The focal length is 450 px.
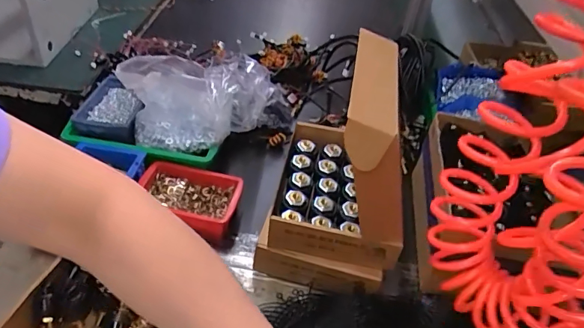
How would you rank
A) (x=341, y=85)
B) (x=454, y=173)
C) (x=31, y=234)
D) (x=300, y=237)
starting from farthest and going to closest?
1. (x=341, y=85)
2. (x=300, y=237)
3. (x=454, y=173)
4. (x=31, y=234)

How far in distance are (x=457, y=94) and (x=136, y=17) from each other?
0.834m

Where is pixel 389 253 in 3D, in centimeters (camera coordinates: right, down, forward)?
(12.4, 11.3, 56.9)

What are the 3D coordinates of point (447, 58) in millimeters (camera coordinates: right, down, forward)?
(354, -241, 1024)

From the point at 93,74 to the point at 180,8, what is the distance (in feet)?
1.276

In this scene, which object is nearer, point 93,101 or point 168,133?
point 168,133

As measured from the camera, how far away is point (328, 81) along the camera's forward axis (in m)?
1.038

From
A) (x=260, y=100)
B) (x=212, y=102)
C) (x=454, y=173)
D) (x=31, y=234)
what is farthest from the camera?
(x=260, y=100)

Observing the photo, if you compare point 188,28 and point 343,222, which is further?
point 188,28

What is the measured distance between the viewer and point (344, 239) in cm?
56.8

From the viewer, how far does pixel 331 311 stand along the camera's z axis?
0.566 m

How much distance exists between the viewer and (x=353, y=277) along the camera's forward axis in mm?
589

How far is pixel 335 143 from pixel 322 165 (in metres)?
0.055

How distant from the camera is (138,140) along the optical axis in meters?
0.714

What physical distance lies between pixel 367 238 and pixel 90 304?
1.110ft

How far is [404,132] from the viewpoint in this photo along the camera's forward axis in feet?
2.801

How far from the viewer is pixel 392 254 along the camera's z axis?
0.569 metres

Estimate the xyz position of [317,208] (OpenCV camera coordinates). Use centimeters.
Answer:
(3.5, 6.1, 62.0)

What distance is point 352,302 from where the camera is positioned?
56.7cm

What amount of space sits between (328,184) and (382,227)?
12.7 cm

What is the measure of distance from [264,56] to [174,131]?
0.377 meters

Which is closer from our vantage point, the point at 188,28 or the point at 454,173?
the point at 454,173

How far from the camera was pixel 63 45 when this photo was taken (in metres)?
1.000
